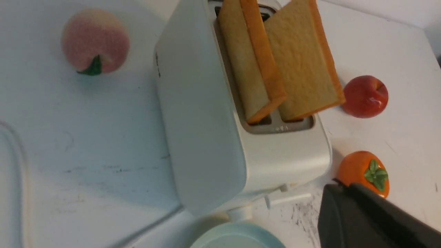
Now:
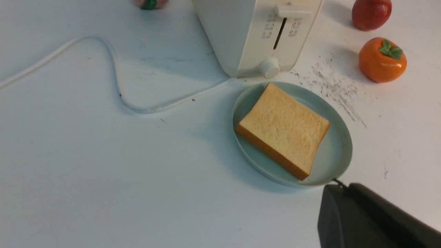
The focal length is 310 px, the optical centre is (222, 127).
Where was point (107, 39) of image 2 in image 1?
[16, 131]
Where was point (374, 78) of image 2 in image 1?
hidden
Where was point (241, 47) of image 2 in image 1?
[208, 204]
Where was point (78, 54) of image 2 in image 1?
out of view
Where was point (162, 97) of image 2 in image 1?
[86, 244]
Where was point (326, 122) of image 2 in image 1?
out of view
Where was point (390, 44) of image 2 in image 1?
[377, 165]
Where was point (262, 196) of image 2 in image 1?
out of view
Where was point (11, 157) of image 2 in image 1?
out of view
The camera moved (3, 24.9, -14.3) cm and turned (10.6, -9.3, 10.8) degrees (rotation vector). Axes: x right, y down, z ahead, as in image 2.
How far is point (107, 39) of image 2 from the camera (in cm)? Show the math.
In image 1: (16, 131)
Lens distortion: small
Without the rotation = (16, 131) rotated by (-10.6, 9.3, -10.8) degrees = (86, 218)
Parallax in y = 218 - 39 = 179 px
Pixels from centre = 218 - 127 = 91 px
Depth = (focal length * move down - pixels from centre * move ahead) / parallax = (310 * 24.9 - 91 * (-14.3)) / 179 = (7719 - (-1301.3)) / 179 = 9020.3 / 179 = 50.4 cm
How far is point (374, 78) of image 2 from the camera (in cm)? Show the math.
In image 1: hidden, so can't triangulate
Depth ≈ 58.9 cm
